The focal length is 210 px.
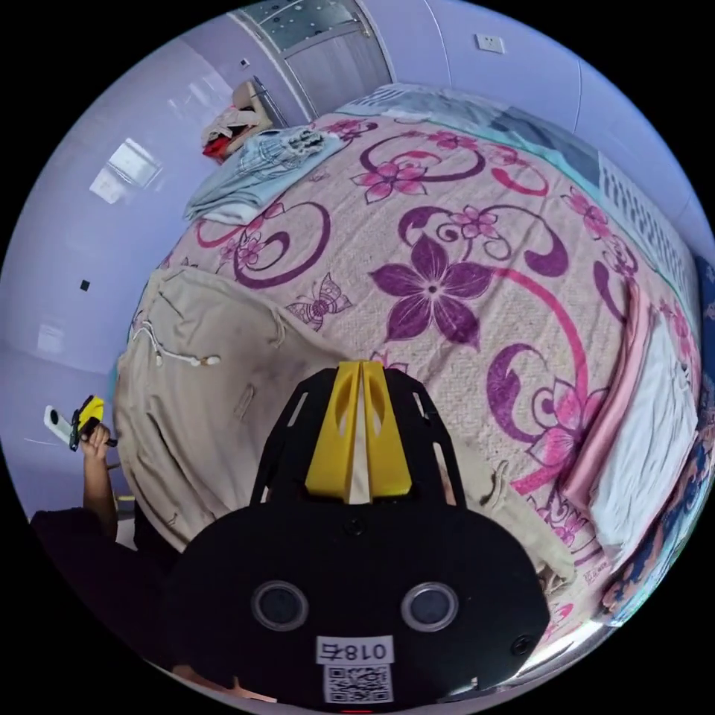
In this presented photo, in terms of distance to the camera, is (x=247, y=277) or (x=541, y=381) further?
(x=247, y=277)

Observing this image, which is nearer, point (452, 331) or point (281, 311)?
point (452, 331)

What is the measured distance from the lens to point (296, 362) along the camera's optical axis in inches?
10.22

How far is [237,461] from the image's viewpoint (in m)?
0.256

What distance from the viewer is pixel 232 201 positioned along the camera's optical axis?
32.1 centimetres

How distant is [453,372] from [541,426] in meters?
0.124

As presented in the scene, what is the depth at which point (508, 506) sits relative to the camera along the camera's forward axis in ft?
0.559

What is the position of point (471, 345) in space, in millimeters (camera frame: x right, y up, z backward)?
(121, 22, -210)

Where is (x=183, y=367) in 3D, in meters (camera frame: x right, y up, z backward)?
(-0.343, -0.003, -0.323)

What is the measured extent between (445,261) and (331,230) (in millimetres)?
182

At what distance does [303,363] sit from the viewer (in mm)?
255

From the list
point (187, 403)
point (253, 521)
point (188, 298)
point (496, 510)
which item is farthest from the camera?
point (188, 298)

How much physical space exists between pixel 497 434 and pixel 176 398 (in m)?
0.521

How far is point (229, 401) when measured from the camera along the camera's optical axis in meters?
0.280

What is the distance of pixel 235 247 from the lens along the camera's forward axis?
355 millimetres

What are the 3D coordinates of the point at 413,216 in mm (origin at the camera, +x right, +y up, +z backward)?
(76, 215, -252)

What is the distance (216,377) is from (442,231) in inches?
15.85

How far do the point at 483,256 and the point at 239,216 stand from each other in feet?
1.501

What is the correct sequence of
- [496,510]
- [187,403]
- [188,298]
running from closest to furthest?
[496,510] < [187,403] < [188,298]

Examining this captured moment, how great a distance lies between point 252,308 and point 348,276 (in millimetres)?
159

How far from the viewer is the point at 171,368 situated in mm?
334

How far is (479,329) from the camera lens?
0.210 m

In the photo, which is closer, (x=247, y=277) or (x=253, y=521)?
(x=253, y=521)
